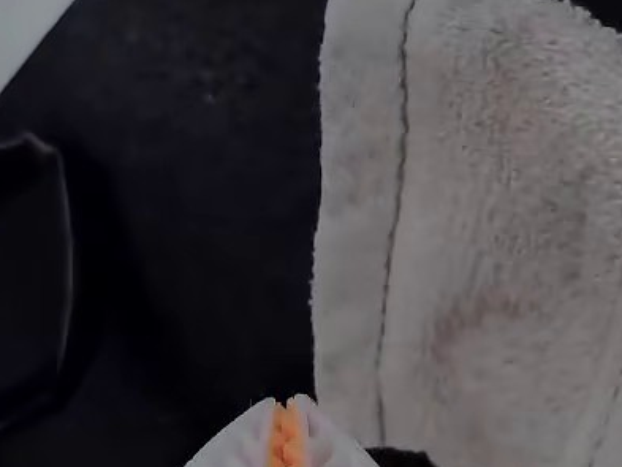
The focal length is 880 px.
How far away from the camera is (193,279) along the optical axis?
273 mm

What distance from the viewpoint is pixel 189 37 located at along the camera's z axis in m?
0.316

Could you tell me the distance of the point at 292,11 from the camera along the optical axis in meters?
0.278

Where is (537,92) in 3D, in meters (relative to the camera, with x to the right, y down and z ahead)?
(0.035, -0.022, 0.128)

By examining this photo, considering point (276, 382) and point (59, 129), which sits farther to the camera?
point (59, 129)

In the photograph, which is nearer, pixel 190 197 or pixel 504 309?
pixel 504 309

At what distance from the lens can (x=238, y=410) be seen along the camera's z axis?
24.2cm

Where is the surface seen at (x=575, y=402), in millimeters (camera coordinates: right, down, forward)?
(44, 28, 137)

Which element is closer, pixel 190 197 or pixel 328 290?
pixel 328 290

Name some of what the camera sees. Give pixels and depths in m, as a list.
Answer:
- towel [513,228]: 0.139 m

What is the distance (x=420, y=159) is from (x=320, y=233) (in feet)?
0.077

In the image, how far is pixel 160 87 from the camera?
0.318m

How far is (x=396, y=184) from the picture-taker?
0.145 metres

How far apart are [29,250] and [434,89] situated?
0.848ft

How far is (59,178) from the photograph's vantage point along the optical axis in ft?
1.060

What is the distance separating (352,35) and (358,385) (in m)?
0.068

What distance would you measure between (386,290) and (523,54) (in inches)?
1.99

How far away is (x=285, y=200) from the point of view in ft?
0.835
